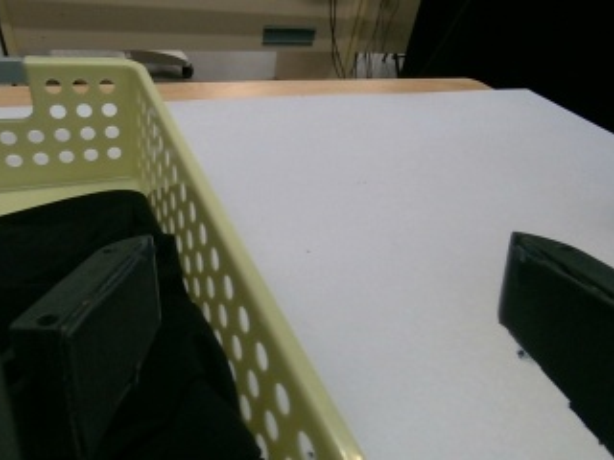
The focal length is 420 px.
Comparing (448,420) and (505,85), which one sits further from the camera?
(505,85)

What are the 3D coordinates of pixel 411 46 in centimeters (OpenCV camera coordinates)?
(38.1, -67.2, 154.4)

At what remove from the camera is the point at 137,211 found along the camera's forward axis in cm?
22.6

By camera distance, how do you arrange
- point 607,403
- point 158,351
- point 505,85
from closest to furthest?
point 607,403
point 158,351
point 505,85

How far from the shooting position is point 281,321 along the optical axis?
0.124 metres

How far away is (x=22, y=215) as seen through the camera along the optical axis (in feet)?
0.721

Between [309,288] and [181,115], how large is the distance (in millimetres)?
233

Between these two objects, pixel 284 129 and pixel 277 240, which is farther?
pixel 284 129

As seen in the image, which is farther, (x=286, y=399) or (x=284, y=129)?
(x=284, y=129)

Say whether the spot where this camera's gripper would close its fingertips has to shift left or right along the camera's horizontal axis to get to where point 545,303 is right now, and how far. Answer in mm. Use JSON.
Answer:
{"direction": "right", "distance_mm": 43}

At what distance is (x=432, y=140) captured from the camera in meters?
0.447

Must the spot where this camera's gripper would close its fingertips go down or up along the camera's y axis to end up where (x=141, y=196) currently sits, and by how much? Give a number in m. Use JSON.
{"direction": "up", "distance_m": 0.029}

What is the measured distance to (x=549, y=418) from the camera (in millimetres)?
213

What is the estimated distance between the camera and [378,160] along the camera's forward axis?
0.392 m

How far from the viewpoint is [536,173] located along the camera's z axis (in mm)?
432

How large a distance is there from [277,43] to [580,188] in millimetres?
1337

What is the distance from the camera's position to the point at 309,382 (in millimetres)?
110

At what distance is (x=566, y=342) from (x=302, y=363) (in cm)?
6.3

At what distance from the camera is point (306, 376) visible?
0.365ft

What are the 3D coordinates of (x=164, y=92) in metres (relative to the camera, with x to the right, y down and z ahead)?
(-0.162, -0.155, 0.462)

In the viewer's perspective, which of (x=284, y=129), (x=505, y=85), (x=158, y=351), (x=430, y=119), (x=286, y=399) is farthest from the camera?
(x=505, y=85)

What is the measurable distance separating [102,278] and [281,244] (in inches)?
8.02

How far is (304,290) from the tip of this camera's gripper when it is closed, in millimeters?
137

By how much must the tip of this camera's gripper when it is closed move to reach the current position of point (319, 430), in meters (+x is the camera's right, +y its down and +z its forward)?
(0.000, 0.042, -0.010)

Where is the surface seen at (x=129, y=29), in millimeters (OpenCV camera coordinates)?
(-554, -625, 1263)

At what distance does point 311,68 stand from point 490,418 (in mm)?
1856

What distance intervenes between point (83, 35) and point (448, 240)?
4.344ft
